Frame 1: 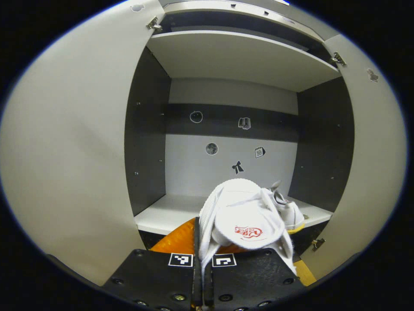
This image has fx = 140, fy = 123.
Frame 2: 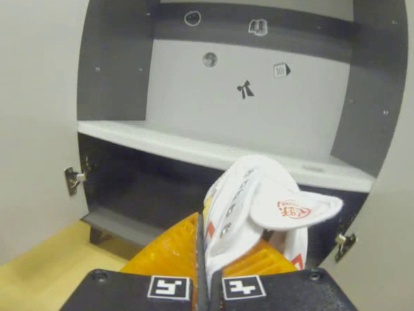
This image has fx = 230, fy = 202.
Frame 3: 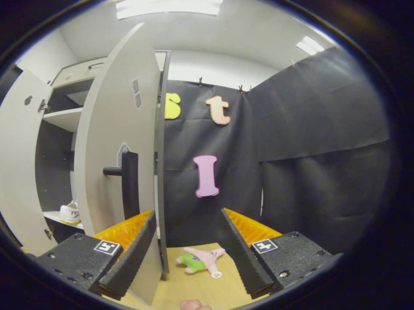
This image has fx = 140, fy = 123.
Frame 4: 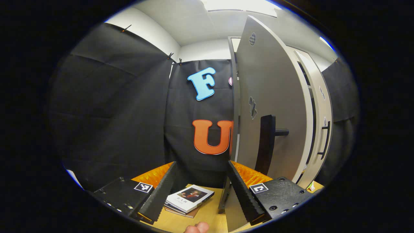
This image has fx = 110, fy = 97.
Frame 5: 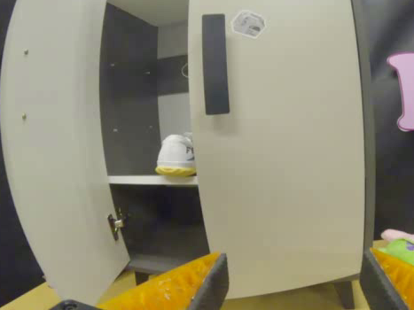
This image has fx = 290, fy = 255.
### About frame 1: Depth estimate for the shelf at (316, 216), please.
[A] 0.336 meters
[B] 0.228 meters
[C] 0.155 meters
[B]

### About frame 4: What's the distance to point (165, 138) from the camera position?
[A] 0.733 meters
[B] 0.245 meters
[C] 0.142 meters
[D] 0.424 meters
[A]

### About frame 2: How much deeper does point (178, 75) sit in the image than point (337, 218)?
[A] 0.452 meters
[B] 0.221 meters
[B]

